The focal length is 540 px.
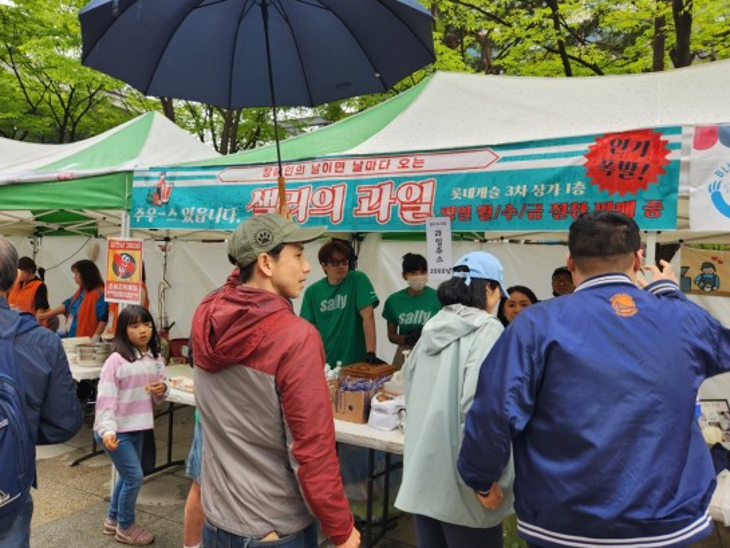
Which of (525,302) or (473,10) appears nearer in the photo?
(525,302)

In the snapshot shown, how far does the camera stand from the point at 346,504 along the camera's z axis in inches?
63.3

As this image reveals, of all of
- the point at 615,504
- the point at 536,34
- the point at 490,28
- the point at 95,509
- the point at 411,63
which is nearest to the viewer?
the point at 615,504

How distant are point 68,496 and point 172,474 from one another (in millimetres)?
823

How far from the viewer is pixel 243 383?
1.59 metres

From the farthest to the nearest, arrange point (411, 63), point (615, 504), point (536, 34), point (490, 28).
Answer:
point (490, 28)
point (536, 34)
point (411, 63)
point (615, 504)

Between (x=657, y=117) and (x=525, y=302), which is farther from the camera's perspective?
(x=525, y=302)

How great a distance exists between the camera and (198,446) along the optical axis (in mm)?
2841

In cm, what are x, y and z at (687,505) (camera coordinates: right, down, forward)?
(93, 67, 157)

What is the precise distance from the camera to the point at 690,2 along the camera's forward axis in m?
6.13

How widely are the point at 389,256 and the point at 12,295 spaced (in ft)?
15.9

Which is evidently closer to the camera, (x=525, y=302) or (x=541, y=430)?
(x=541, y=430)

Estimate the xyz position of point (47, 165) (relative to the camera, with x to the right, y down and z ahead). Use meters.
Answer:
(-3.52, -1.20, 5.93)

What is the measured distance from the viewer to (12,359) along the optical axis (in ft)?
5.77

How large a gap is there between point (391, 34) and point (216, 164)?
190cm

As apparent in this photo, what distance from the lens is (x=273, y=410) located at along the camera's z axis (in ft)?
5.16

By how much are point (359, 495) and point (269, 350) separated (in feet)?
9.16

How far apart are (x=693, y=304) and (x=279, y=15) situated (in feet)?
8.30

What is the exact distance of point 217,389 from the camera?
165 centimetres

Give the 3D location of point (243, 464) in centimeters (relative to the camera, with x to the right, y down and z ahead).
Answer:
(-37, 58, 165)

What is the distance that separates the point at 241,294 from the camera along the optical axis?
163 cm

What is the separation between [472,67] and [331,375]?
8.54 meters

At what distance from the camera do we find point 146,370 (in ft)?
11.8
